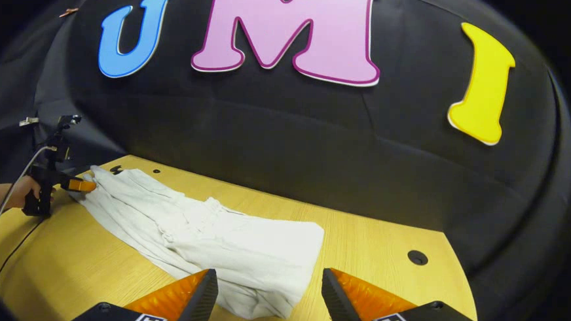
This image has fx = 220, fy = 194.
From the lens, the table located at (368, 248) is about 37.7 centimetres away.
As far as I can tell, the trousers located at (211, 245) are 29.3 centimetres from the camera.
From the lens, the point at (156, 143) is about 55.1 centimetres away.
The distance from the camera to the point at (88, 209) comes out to 33.5 centimetres.
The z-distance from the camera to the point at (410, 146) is 36.8 centimetres.
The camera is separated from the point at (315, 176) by 46.7 centimetres.
